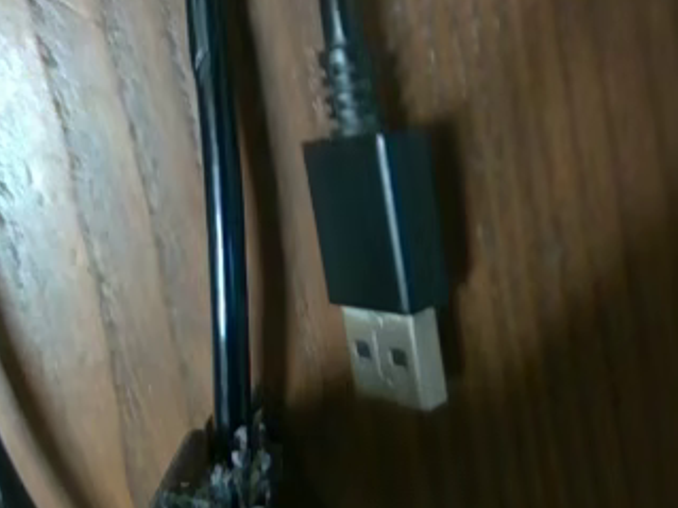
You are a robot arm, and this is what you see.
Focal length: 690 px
Need depth of pixel (324, 277) from the camera. No need to be exact. Write numbers in words.
Answer: nine centimetres
I'd like the distance from the camera to pixel (54, 134). No need to be exact. Write numbers in words.
Answer: eight centimetres
is pixel (171, 56) further away than 6 centimetres from cam
Answer: yes
Report the depth value at pixel (124, 41). No need to be exact. Write numbers in words.
Answer: eight centimetres
Find the distance between pixel (489, 69) and the camera. No need to be exact. Write numbers in words.
Answer: nine centimetres
